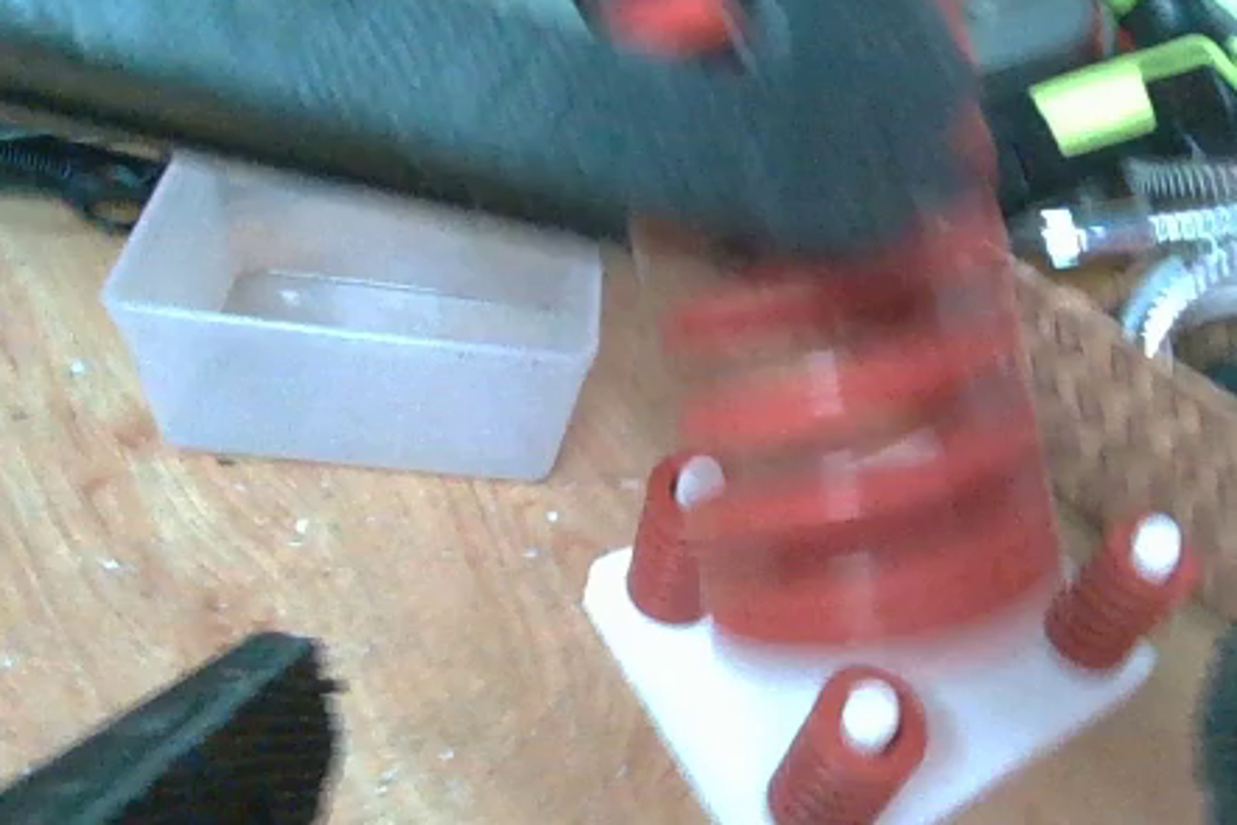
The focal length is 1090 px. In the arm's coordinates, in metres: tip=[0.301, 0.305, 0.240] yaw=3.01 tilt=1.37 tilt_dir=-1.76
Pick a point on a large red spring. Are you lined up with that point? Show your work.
Large red spring: at (863, 409)
Spot straight below the gripper: (767, 679)
Offset right in the picture: about -0.004 m
Offset up in the picture: about -0.003 m
Picture right, in the arm's axes = (cos(yaw), sin(yaw)) = (cos(3.01), sin(3.01)) = (-0.991, 0.131)
Picture up, in the arm's axes = (-sin(yaw), cos(yaw)) = (-0.131, -0.991)
Move = offset right * picture right + offset up * picture up = -0.004 * (-0.991, 0.131) + (-0.003) * (-0.131, -0.991) = (0.004, 0.002) m
New position = tip + move = (0.301, 0.305) + (0.004, 0.002) = (0.305, 0.307) m
Length of the move = sqrt(0.004^2 + 0.002^2) = 0.004 m
Lined up (within 0.02 m)? 0.004 < 0.02, so yes
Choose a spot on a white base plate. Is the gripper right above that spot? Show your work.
White base plate: at (726, 703)
Spot straight below the gripper: (767, 679)
Offset right in the picture: about 0.042 m (measured parallel to the ground, though from here the point appears left of the landing spot)
Offset up in the picture: about 0.127 m (measured parallel to the ground, though from here the point appears below the landing spot)
Picture right, in the arm's axes = (cos(yaw), sin(yaw)) = (cos(3.01), sin(3.01)) = (-0.991, 0.131)
Picture up, in the arm's axes = (-sin(yaw), cos(yaw)) = (-0.131, -0.991)
Move = offset right * picture right + offset up * picture up = 0.042 * (-0.991, 0.131) + 0.127 * (-0.131, -0.991) = (-0.058, -0.120) m
New position = tip + move = (0.301, 0.305) + (-0.058, -0.120) = (0.243, 0.185) m
Length of the move = sqrt((-0.058)^2 + (-0.120)^2) = 0.133 m
Lined up (within 0.02 m)? 0.133 >= 0.02, so no
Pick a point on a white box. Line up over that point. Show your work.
White box: at (328, 295)
Spot straight below the gripper: (767, 679)
Offset right in the picture: about -0.124 m
Offset up in the picture: about 0.280 m
Picture right, in the arm's axes = (cos(yaw), sin(yaw)) = (cos(3.01), sin(3.01)) = (-0.991, 0.131)
Picture up, in the arm's axes = (-sin(yaw), cos(yaw)) = (-0.131, -0.991)
Move = offset right * picture right + offset up * picture up = -0.124 * (-0.991, 0.131) + 0.280 * (-0.131, -0.991) = (0.086, -0.294) m
New position = tip + move = (0.301, 0.305) + (0.086, -0.294) = (0.387, 0.011) m
Length of the move = sqrt(0.086^2 + (-0.294)^2) = 0.306 m
Lined up before moving (within 0.02 m)? 0.306 >= 0.02, so no
